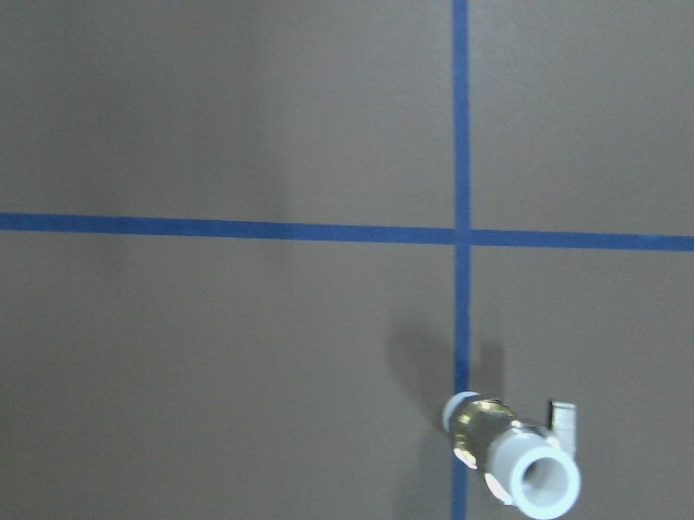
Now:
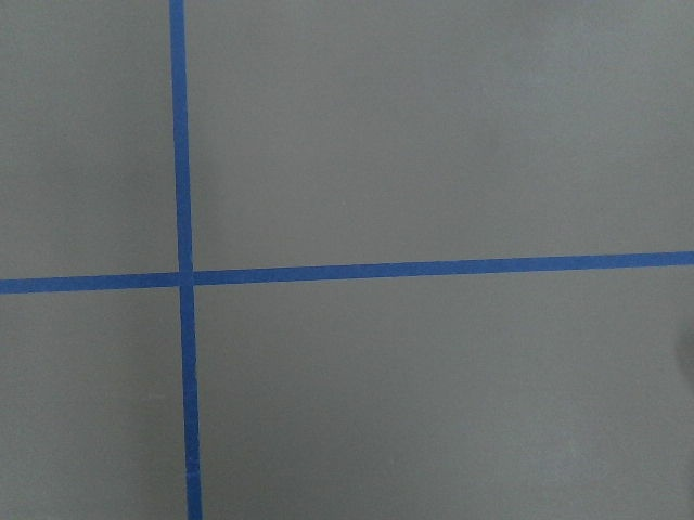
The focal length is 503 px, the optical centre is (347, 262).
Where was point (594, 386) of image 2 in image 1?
[280, 381]
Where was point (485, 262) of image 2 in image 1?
[152, 223]
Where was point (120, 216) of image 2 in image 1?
out of view
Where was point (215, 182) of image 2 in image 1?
out of view
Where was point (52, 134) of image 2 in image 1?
out of view
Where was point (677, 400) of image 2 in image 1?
[381, 404]
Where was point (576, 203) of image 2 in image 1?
[273, 159]
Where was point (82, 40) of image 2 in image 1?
out of view
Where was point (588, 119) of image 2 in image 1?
[296, 57]
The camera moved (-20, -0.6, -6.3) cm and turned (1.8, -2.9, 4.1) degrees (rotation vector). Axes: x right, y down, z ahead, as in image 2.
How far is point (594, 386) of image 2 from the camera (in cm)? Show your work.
Same point in image 1: (280, 381)
Lens distortion: small
Corrected for the turn = (280, 381) rotated by (-1.8, 2.9, -4.1) degrees = (315, 401)
Disparity in x = 315 - 594 = -279 px
Pixels from centre = 315 - 347 = -32 px
Depth = (focal length * move right - pixels from centre * move ahead) / disparity = (503 * (-20) - (-32) * (-6.3)) / (-279) = (-10060 - 201.6) / (-279) = -10261.6 / (-279) = 36.8 cm
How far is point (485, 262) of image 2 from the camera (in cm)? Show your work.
Same point in image 1: (152, 223)
Lens distortion: small
Corrected for the turn = (152, 223) rotated by (-1.8, 2.9, -4.1) degrees = (179, 252)
Disparity in x = 179 - 485 = -306 px
Pixels from centre = 179 - 347 = -168 px
Depth = (focal length * move right - pixels from centre * move ahead) / disparity = (503 * (-20) - (-168) * (-6.3)) / (-306) = (-10060 - 1058.4) / (-306) = -11118.4 / (-306) = 36.3 cm
